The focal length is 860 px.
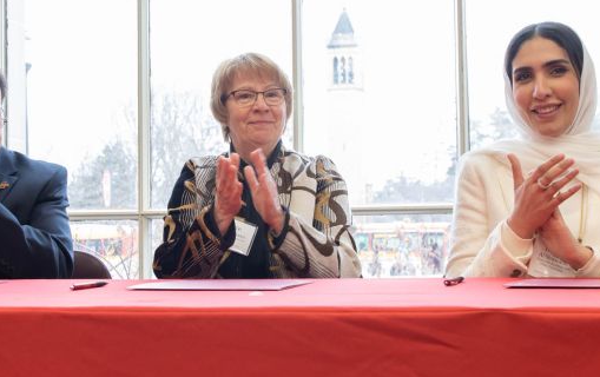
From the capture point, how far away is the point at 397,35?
273 cm

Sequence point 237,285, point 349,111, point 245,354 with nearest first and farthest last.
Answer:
point 245,354
point 237,285
point 349,111

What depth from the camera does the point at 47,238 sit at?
185 centimetres

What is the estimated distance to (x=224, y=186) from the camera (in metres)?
1.81

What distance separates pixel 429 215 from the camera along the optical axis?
2.71 metres

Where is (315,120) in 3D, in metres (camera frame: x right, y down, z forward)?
(0.05, -0.21, 2.77)

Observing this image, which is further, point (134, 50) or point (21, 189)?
point (134, 50)

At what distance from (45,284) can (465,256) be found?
0.95 metres

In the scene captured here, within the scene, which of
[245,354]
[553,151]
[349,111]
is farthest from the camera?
[349,111]

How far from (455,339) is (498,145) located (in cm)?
129

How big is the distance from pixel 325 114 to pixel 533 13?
70cm

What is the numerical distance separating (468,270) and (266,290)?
0.74m

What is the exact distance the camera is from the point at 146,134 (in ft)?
9.40

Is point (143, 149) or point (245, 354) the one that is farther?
point (143, 149)

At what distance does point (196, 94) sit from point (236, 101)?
65 centimetres

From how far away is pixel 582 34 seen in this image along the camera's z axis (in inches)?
105

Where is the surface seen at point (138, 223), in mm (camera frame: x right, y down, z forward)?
(-540, 116, 2849)

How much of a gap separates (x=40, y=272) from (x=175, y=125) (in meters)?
1.14

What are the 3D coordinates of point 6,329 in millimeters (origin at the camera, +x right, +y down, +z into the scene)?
(-325, 156, 933)

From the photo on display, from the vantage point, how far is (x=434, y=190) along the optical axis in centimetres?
269

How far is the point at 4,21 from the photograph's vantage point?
299cm

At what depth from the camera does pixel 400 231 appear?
2707 millimetres

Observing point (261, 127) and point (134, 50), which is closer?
point (261, 127)
